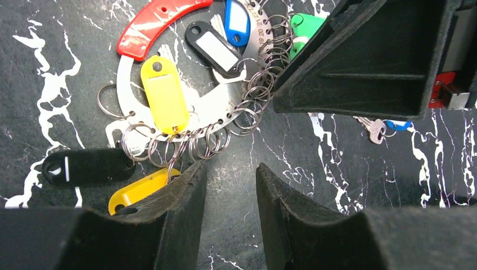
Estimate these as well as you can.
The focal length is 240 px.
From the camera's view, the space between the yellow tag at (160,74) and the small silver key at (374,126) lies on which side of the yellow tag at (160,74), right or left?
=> right
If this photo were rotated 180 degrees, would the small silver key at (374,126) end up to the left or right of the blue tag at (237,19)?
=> left
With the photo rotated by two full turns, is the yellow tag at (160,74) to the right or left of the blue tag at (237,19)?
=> left
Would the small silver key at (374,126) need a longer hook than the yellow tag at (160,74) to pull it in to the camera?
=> yes
